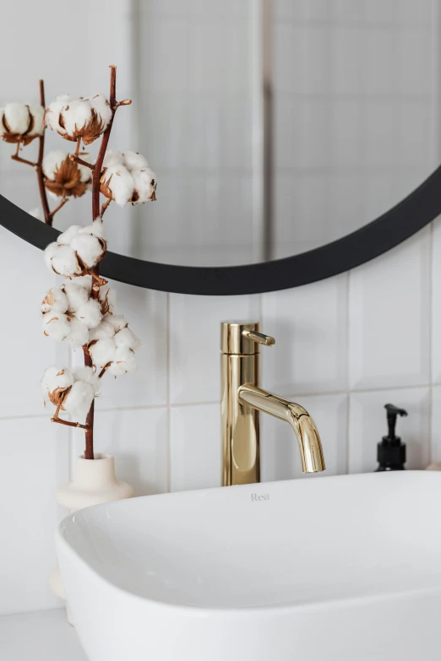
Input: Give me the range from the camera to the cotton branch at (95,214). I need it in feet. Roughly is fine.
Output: Maybe 4 ft.
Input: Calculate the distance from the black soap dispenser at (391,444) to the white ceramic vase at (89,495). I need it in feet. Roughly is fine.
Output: Looks like 1 ft.
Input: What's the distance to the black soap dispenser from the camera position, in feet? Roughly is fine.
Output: Its depth is about 4 ft.
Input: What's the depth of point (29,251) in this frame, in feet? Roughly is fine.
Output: I'd estimate 4 ft.
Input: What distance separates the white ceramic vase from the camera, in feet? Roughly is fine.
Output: 4 ft from the camera.
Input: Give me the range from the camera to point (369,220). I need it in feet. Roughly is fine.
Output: Looks like 4 ft.
